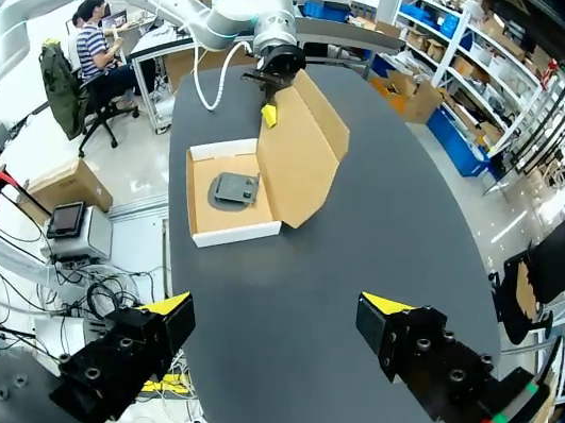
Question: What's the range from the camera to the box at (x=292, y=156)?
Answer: about 342 millimeters

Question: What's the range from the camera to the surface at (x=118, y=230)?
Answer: about 1005 millimeters

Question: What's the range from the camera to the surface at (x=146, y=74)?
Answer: about 1268 millimeters

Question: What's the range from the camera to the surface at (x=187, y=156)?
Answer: about 405 millimeters

